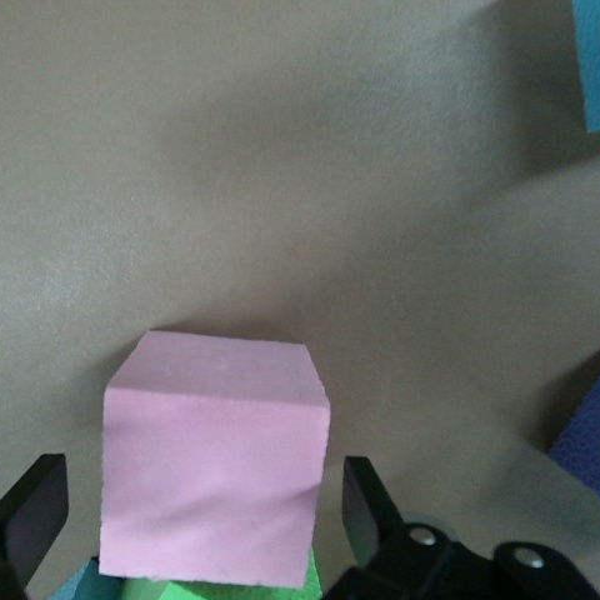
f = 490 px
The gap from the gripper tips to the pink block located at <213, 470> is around 3.4 centimetres.
